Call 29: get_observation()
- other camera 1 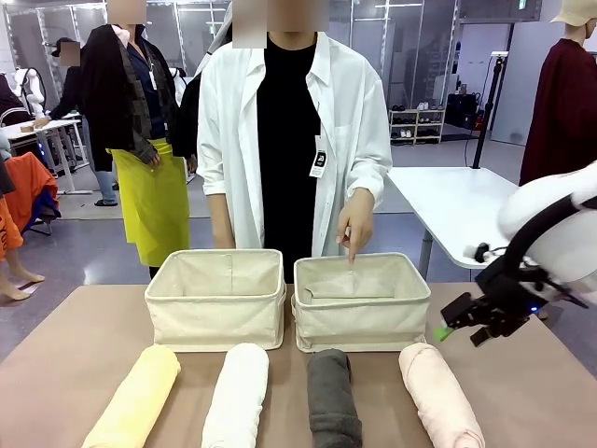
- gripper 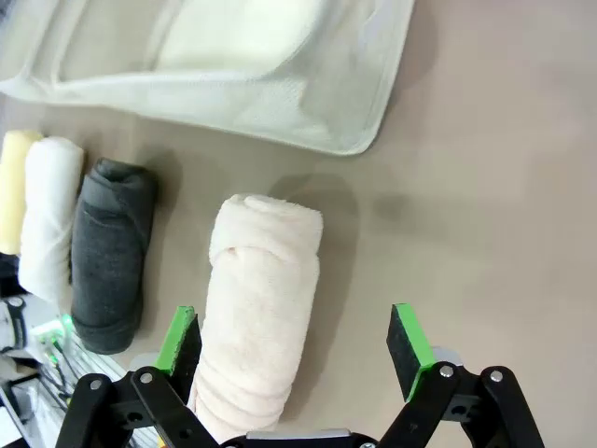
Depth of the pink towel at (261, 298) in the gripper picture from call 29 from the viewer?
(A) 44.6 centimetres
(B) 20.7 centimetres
B
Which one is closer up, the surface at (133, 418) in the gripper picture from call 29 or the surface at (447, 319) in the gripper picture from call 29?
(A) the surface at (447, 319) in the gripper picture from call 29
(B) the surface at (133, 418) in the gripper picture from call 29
B
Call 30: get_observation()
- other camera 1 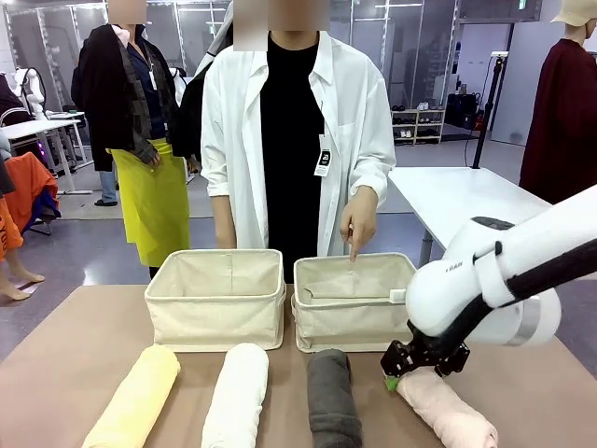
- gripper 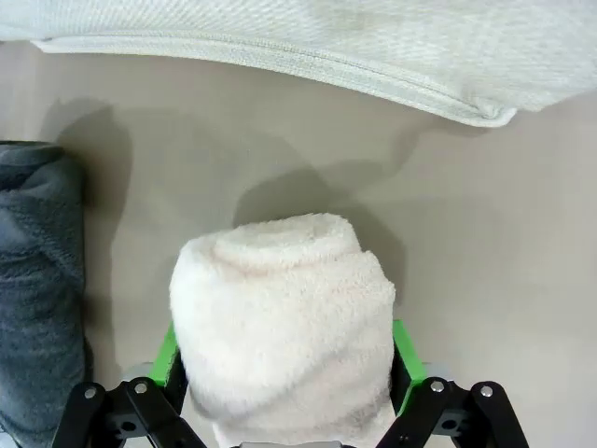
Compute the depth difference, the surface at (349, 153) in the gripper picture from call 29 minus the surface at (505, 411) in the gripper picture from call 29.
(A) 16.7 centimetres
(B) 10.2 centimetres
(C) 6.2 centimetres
A
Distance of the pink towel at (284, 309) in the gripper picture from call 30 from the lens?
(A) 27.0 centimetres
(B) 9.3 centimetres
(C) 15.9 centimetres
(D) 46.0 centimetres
B
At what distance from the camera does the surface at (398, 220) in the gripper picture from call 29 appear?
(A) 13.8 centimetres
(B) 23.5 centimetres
B
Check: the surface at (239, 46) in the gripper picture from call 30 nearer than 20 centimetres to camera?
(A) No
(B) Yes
B
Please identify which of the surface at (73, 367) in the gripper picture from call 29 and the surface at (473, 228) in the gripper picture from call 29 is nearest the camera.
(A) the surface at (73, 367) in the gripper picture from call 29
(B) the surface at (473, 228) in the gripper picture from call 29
B
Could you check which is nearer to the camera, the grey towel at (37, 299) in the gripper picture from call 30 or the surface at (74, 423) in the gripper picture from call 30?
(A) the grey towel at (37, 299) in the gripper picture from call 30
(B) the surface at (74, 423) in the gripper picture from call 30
B
